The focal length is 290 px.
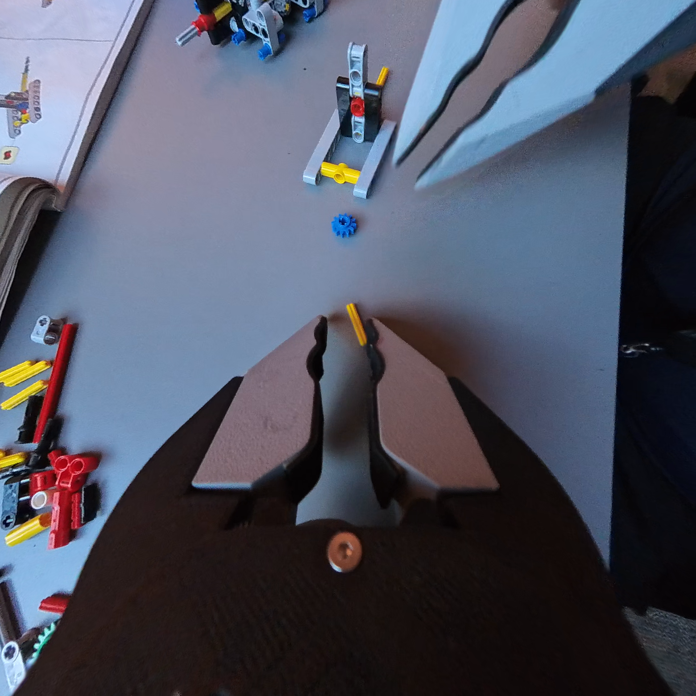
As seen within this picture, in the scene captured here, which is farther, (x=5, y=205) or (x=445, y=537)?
(x=5, y=205)

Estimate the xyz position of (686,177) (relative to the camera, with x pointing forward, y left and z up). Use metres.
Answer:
(0.245, -0.284, 0.143)

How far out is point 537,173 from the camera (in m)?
0.170

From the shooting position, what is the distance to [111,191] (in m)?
0.188

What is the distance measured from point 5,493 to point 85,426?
0.040 metres

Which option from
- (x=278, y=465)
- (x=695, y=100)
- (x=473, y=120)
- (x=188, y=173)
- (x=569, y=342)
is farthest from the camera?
(x=695, y=100)

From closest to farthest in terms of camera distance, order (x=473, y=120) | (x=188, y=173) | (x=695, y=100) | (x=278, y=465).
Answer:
(x=278, y=465) → (x=473, y=120) → (x=188, y=173) → (x=695, y=100)

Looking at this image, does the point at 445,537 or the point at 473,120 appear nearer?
the point at 445,537

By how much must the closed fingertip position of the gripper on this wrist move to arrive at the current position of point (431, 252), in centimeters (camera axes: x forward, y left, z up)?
(1.1, -4.7, 3.8)

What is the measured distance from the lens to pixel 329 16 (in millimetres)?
212

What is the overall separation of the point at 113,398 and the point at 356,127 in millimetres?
207

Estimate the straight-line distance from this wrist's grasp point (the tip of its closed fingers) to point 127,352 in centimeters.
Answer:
12.2

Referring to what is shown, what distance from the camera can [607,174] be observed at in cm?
16.7

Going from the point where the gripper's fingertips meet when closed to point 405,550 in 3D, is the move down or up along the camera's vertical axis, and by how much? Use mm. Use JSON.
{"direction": "down", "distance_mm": 50}

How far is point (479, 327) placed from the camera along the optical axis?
0.497 ft

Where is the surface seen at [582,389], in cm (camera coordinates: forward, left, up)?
(14.1, -11.3, -2.0)

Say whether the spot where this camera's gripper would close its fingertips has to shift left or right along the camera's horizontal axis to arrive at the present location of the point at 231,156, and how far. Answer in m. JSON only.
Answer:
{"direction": "left", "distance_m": 0.075}

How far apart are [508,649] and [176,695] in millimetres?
44

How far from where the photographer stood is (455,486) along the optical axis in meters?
0.064

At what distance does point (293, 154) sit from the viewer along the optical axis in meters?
0.185

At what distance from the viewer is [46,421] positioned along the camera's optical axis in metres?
0.150

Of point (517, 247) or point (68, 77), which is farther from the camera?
point (68, 77)

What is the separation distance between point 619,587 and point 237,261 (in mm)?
344

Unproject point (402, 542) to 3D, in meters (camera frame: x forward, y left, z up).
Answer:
(0.051, -0.009, -0.034)

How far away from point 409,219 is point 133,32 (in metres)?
0.257

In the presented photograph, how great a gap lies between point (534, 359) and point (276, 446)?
13.4 centimetres

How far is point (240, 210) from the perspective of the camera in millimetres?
178
